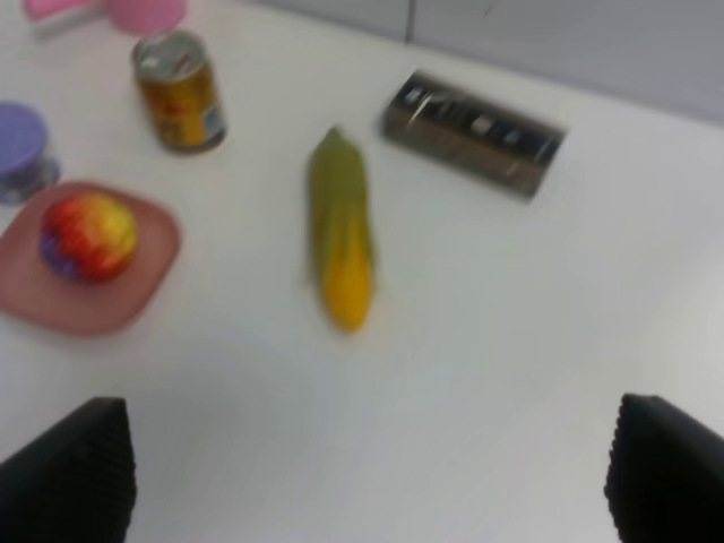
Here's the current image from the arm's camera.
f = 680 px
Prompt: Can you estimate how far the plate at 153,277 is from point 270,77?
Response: About 229 mm.

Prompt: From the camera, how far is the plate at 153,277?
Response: About 519 mm.

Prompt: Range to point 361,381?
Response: About 470 mm.

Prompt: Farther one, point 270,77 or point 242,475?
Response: Point 270,77.

